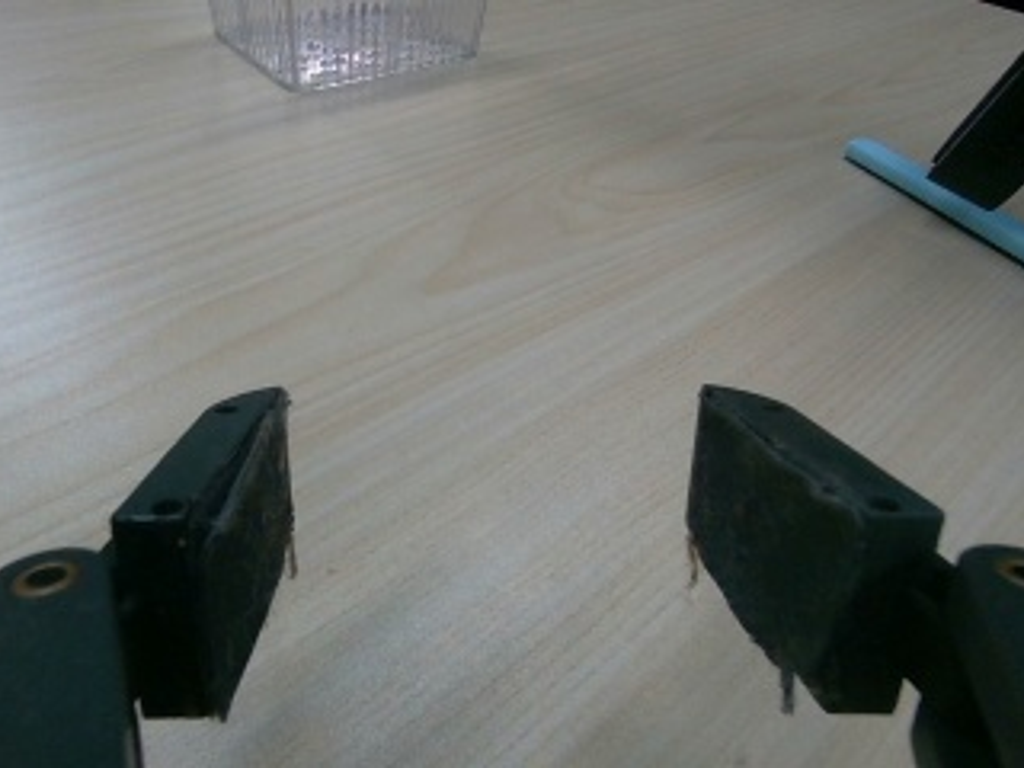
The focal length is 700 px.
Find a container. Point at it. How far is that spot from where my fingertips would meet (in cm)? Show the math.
Where the fingertips would meet: at (497, 430), depth ≈ 11.4 cm
Container: at (321, 43), depth ≈ 26.9 cm
Forward = object depth − fingertip depth = 26.9 − 11.4 = 15.5 cm
Right of the fingertips ≈ -5.5 cm
Down from the fingertips ≈ -14.0 cm
Straight-line distance = √(forward² + right² + down²) = √(15.5² + (-5.5)² + (-14.0)²) = 21.6 cm
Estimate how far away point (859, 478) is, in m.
0.072
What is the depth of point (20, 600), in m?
0.061
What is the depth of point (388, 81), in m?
0.294
